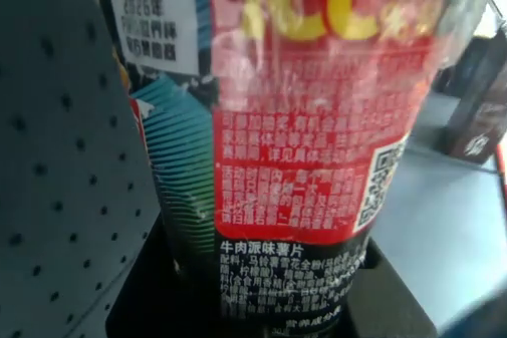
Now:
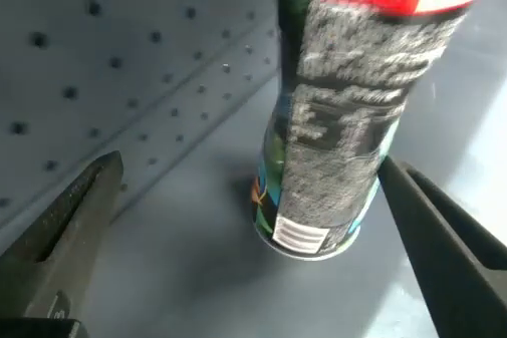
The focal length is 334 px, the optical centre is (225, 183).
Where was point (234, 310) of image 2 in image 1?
out of view
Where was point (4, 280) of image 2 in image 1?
on the gripper
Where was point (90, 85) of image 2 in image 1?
[68, 286]
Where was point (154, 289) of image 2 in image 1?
out of view
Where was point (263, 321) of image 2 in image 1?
out of view
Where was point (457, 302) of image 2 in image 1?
on the gripper
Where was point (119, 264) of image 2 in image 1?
out of view
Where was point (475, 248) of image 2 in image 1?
on the gripper
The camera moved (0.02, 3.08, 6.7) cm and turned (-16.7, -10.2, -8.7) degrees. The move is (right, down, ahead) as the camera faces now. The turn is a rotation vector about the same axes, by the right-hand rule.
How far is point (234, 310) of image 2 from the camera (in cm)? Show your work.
Match in image 1: out of view, so can't triangulate
Depth by eye ≈ 17.3 cm
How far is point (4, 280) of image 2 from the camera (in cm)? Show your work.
Match in image 1: it moves with the camera, so can't triangulate
Depth by eye ≈ 7.2 cm
